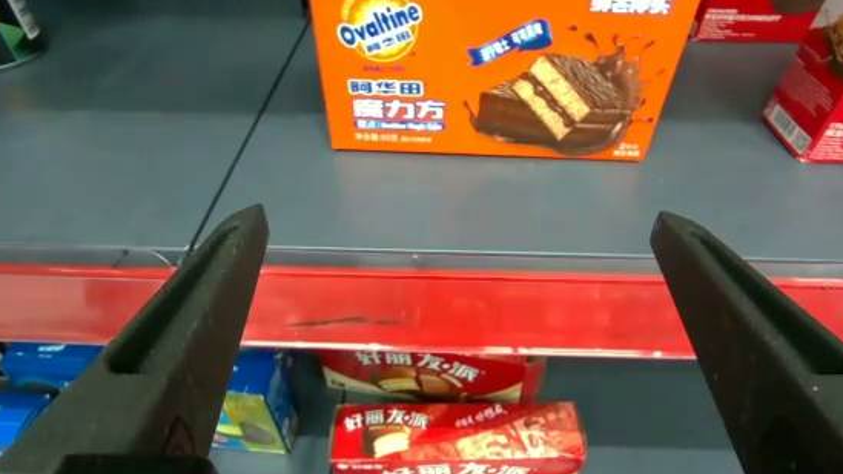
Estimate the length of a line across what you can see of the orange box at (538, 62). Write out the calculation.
Physical size ≈ 17.6 cm
Edge pixels: (321, 62), (677, 62)
Apparent size = 677 - 321 = 356 px
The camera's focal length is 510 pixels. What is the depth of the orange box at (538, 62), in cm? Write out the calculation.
Distance = focal length × physical size / apparent size = 510 × 17.6 / 356 = 25.2 cm
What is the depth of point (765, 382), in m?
0.082
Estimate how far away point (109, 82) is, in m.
0.357
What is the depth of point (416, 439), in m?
0.476
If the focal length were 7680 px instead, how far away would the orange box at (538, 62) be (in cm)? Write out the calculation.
Distance = focal length × physical size / apparent size = 7680 × 17.6 / 356 = 379.7 cm
